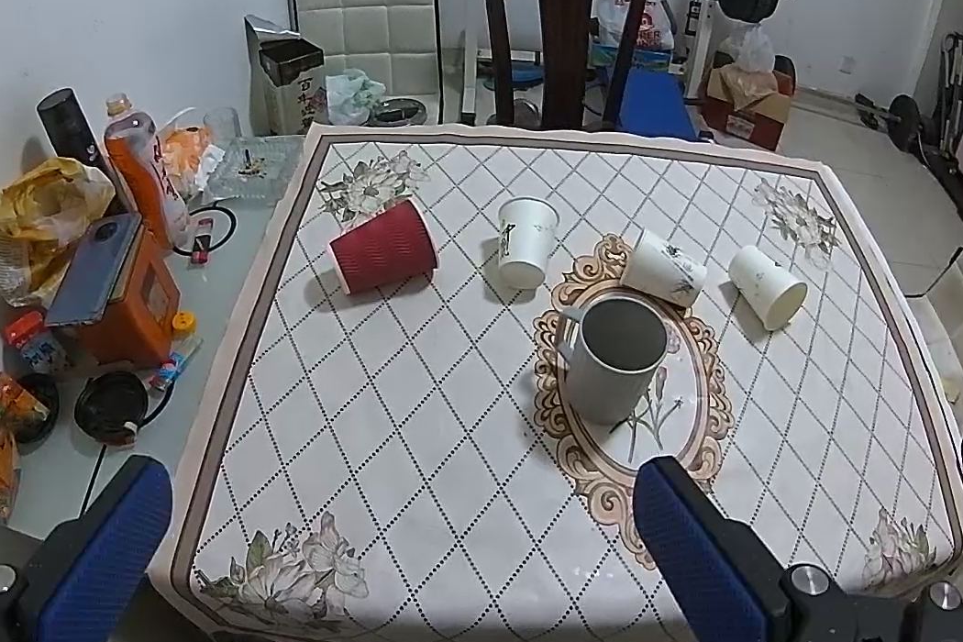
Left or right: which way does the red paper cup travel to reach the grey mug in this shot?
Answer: Right.
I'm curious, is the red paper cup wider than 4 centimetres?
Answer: Yes.
